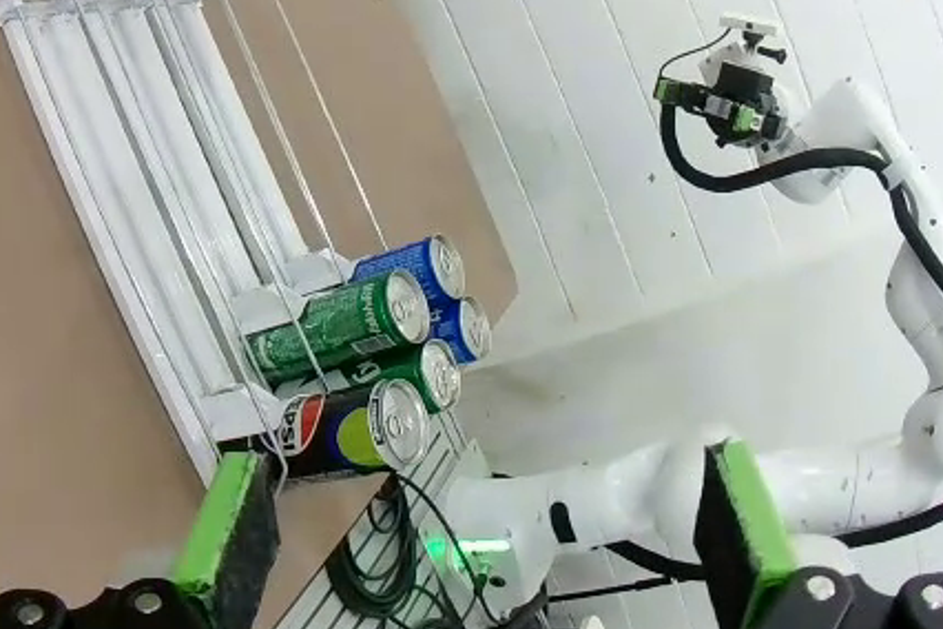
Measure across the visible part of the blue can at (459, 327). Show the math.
True size ≈ 4.5 cm
Opposite edges: (452, 304), (470, 361)
Size in the image = √((470 − 452)² + (361 − 304)²) = 60 px
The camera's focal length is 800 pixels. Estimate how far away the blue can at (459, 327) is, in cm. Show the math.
Distance = focal length × true size / size in the image = 800 × 4.5 / 60 = 60.0 cm
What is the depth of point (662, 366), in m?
1.974
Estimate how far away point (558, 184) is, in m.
1.990
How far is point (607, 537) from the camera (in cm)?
92.1
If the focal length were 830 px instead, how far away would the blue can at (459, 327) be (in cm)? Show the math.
Distance = focal length × true size / size in the image = 830 × 4.5 / 60 = 62.2 cm
